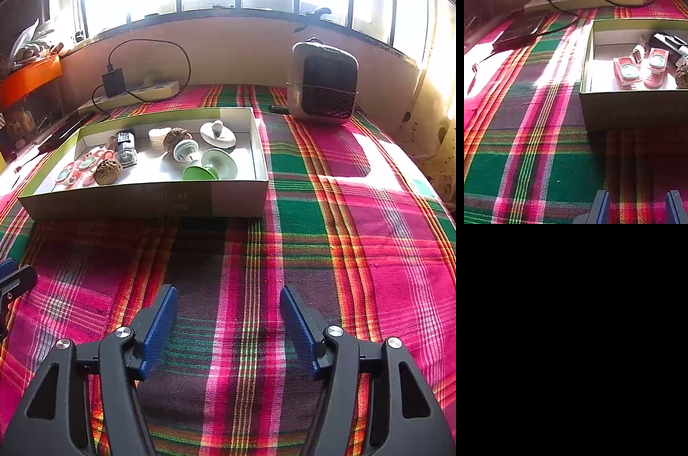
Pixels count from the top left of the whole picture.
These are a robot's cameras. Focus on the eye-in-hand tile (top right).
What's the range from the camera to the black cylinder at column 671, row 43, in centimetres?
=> 20.8 cm
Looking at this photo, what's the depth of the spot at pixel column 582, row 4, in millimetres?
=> 423 mm
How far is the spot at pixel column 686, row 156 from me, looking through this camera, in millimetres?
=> 132 mm
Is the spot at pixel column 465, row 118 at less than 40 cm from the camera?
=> yes
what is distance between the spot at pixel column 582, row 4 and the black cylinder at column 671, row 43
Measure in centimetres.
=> 27.8 cm
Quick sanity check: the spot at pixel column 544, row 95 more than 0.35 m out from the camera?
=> no
